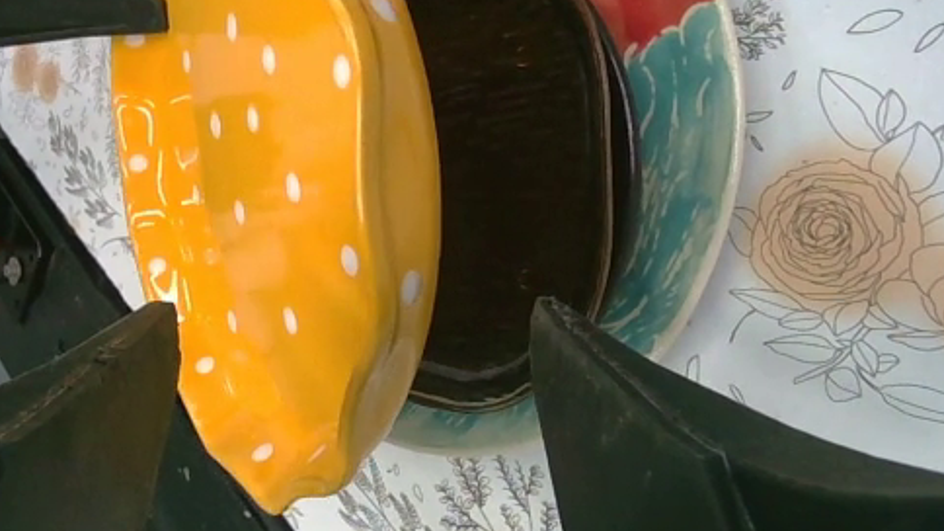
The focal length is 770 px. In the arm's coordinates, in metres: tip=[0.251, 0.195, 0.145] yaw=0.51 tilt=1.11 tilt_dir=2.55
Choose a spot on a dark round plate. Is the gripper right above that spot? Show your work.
Dark round plate: pixel (517, 161)
Where the gripper would land: (371, 314)
Error right in the image: about -0.015 m (measured parallel to the ground, though from here the point appears right of the landing spot)
Error up in the image: about 0.039 m
Image right, in the arm's axes = (cos(yaw), sin(yaw)) = (cos(0.51), sin(0.51)) = (0.873, 0.488)
Image up, in the arm's axes = (-sin(yaw), cos(yaw)) = (-0.488, 0.873)
Move = error right * image right + error up * image up = -0.015 * (0.873, 0.488) + 0.039 * (-0.488, 0.873) = (-0.032, 0.027) m
New position = tip + move = (0.251, 0.195) + (-0.032, 0.027) = (0.219, 0.222) m
Distance to move = sqrt((-0.032)^2 + 0.027^2) = 0.042 m
Lined up (within 0.02 m)? 0.042 >= 0.02, so no
